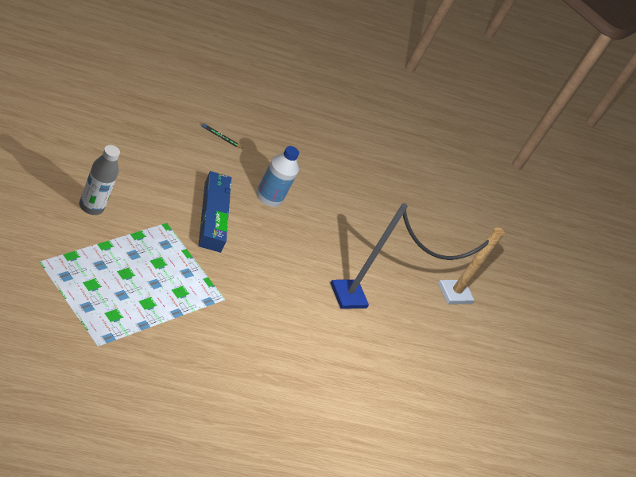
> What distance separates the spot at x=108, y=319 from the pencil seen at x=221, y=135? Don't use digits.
Two feet.
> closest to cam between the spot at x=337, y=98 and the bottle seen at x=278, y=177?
The bottle seen at x=278, y=177.
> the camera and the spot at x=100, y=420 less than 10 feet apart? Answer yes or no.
Yes.
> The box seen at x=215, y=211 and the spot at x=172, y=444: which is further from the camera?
The box seen at x=215, y=211.
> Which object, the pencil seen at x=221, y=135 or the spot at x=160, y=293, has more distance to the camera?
The pencil seen at x=221, y=135.
